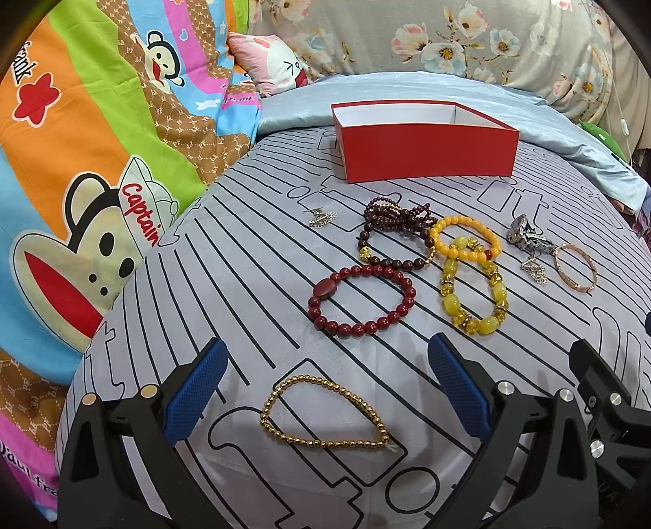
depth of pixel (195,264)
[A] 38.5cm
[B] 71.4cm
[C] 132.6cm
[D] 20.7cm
D
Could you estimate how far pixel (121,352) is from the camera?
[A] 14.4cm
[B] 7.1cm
A
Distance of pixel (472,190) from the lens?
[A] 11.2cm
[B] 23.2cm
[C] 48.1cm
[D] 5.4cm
B
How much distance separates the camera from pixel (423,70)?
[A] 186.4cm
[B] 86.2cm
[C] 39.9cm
B
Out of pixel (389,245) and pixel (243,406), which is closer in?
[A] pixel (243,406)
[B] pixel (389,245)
A
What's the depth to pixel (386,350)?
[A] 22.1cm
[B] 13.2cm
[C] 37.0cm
B
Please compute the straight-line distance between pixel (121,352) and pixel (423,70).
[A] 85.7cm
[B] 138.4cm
B
